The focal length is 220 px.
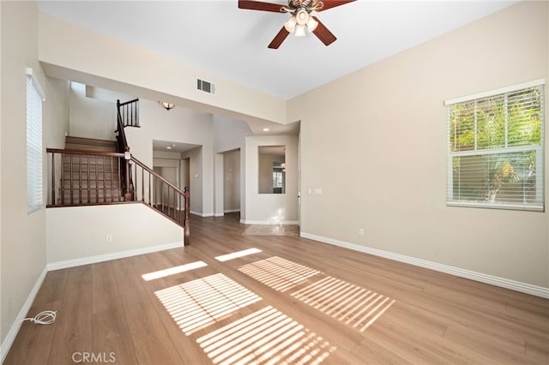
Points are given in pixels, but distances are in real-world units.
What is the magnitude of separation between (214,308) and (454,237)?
10.6ft

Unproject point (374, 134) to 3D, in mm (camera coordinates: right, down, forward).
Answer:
(1752, -835, 3795)

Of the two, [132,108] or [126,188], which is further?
[132,108]

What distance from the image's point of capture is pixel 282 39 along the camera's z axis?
2.73 meters

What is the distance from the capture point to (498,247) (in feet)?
8.66

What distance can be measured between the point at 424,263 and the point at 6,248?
4676 millimetres

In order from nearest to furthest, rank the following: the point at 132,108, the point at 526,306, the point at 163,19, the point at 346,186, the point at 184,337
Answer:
the point at 184,337 < the point at 526,306 < the point at 163,19 < the point at 346,186 < the point at 132,108

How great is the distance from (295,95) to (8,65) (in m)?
4.47

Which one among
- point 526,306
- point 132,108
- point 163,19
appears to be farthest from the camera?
point 132,108

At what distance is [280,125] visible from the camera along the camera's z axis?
5.59 metres

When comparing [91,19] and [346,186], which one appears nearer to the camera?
[91,19]

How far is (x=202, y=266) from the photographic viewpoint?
332 cm

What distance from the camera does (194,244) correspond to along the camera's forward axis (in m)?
4.52

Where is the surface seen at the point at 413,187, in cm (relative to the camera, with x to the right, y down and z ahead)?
(215, 7, 335)

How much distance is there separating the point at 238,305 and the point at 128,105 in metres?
7.43

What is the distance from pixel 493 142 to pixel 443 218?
44.3 inches

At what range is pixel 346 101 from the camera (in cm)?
420

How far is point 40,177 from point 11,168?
1335 millimetres

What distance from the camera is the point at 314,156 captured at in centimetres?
486

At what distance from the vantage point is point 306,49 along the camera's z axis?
11.1 ft

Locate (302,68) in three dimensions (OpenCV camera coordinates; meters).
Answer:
(0.51, -2.09, 3.98)

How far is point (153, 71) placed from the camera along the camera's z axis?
3445mm

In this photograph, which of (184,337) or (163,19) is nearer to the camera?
(184,337)
